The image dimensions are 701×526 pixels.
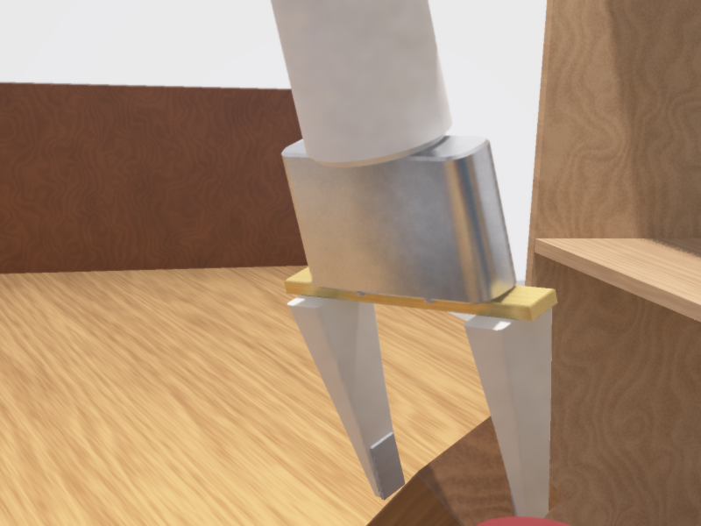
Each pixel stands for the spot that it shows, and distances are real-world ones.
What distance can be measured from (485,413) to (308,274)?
75.1 cm

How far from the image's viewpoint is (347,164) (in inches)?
21.88

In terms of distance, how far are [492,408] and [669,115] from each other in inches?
11.54

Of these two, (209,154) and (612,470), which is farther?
(209,154)

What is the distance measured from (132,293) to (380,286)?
3.965 feet

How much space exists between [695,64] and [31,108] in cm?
114.4

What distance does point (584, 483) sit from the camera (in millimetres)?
837

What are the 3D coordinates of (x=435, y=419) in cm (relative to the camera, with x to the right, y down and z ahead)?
(7.3, 13.3, 133.1)

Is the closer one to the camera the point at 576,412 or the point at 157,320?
the point at 576,412

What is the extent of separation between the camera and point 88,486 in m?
1.111

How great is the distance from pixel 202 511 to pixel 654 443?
35.7 cm

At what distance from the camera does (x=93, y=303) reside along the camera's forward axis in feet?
5.588

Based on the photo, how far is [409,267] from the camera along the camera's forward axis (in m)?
0.574

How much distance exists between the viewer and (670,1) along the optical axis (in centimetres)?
79.9

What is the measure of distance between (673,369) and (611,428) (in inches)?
1.84

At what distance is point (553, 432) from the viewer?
825 mm

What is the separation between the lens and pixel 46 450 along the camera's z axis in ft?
3.900

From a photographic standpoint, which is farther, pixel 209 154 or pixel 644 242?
pixel 209 154

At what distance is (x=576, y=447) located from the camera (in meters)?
0.831

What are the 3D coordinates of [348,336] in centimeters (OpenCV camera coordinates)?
(-0.1, 2.9, 62.4)

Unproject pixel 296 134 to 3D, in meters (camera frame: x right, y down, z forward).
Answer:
(-0.067, -0.160, 1.954)

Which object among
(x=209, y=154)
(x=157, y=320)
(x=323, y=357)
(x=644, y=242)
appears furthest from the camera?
(x=209, y=154)

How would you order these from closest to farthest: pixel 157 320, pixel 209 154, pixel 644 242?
pixel 644 242, pixel 157 320, pixel 209 154
